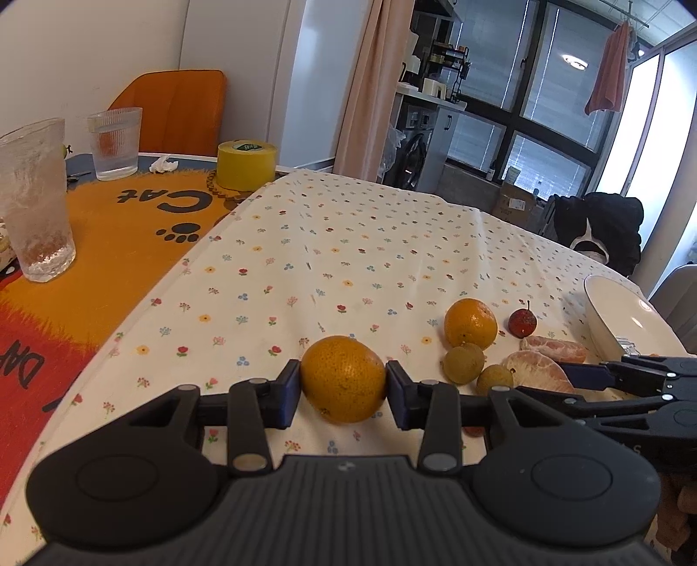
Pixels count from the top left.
the point at <490, 503> observed depth	4.5 cm
farthest of the point at <577, 469> and the point at <343, 396>	the point at <343, 396>
the point at <89, 426> depth (from camera)	11.7 cm
the point at <403, 26> depth value	90.1 cm
